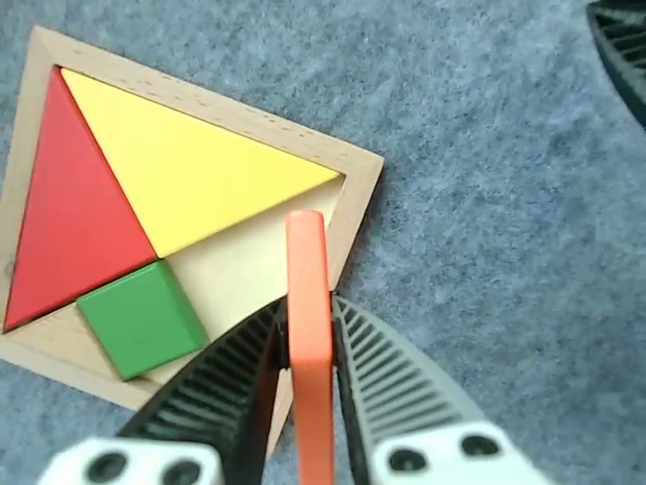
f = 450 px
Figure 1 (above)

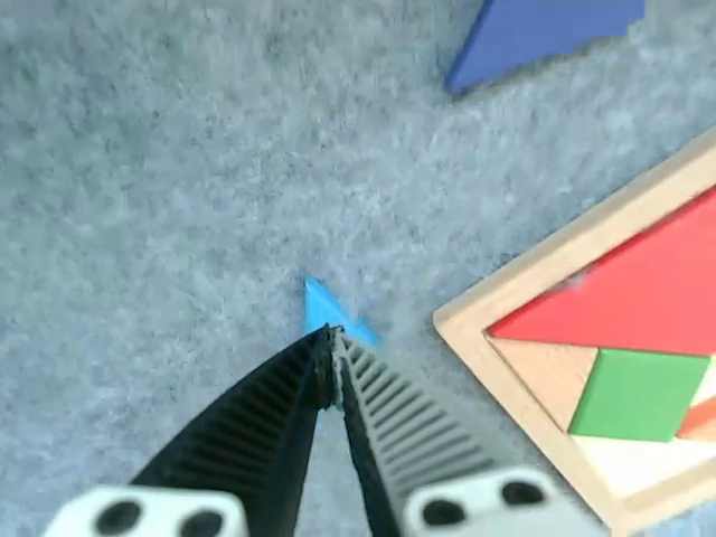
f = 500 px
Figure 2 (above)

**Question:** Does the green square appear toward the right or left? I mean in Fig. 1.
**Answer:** left

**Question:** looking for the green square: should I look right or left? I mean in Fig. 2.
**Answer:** right

